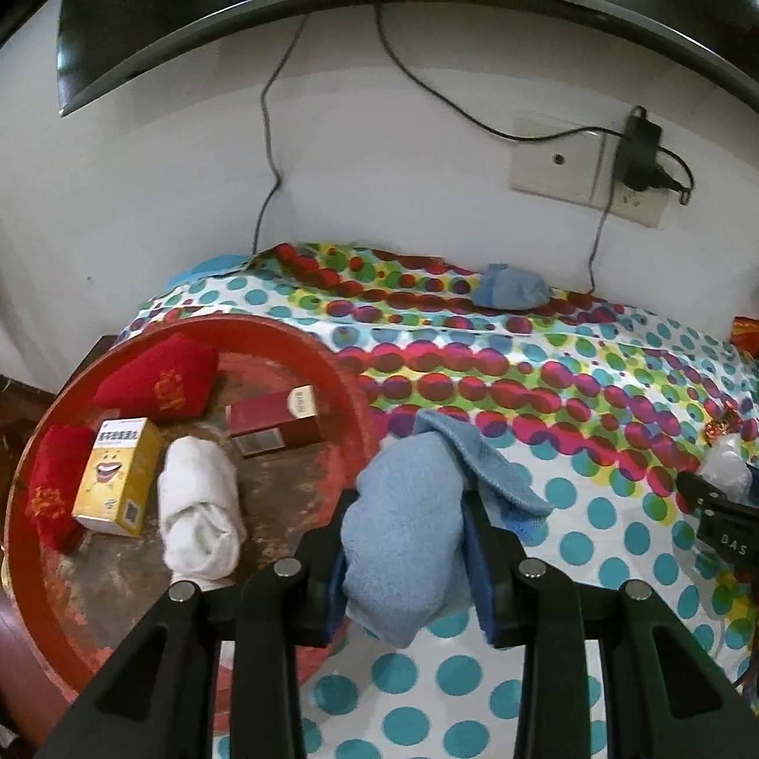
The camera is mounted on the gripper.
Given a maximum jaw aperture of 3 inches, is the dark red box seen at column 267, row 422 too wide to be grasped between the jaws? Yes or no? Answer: no
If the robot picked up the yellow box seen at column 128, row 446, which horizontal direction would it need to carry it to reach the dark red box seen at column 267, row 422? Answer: right
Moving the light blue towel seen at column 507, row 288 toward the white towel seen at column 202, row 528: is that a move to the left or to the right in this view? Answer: left
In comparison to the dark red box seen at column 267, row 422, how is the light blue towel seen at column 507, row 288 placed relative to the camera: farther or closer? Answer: farther
